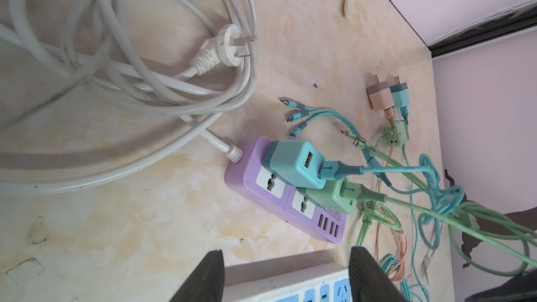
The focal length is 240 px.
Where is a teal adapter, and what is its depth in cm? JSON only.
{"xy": [294, 159], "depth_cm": 18.9}
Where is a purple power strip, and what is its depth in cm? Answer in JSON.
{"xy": [249, 179], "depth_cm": 20.8}
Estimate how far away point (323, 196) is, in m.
0.221
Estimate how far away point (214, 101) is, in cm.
19.3
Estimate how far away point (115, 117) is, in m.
0.174
